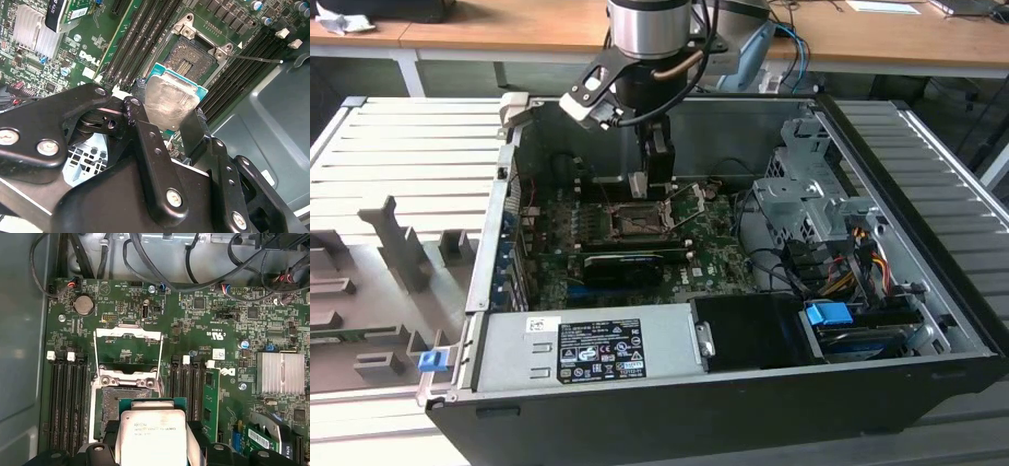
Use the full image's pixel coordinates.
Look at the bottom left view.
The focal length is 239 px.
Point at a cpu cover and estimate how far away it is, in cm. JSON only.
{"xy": [129, 333], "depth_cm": 25.2}
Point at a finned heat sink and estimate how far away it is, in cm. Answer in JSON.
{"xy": [281, 372], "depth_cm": 24.0}
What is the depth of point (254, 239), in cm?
27.5
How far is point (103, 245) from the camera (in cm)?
27.3
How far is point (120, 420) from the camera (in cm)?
15.4
